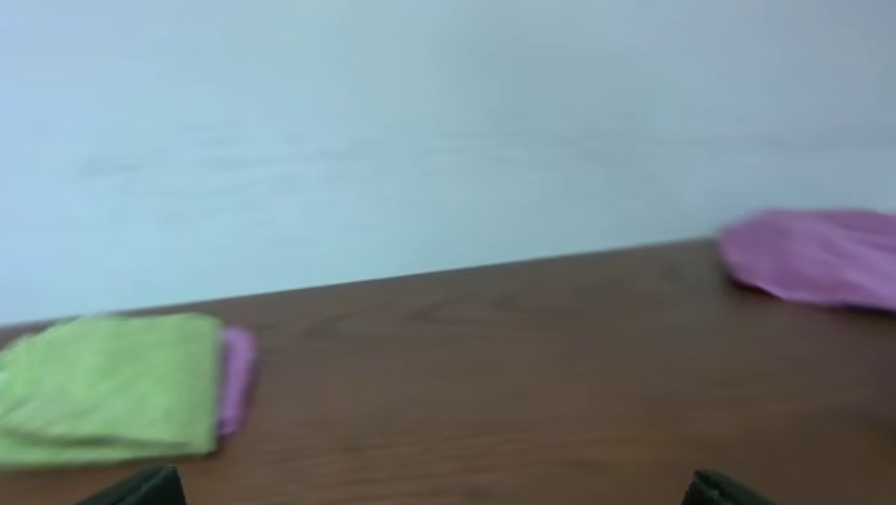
**gripper left or right of the lime-green cloth near 94,393? Answer in JSON.**
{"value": "right"}

**If the robot picked up the lime-green cloth near 94,393, which horizontal direction would it need to carry it to reach the lilac cloth near 239,341? Answer in JSON.**
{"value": "right"}

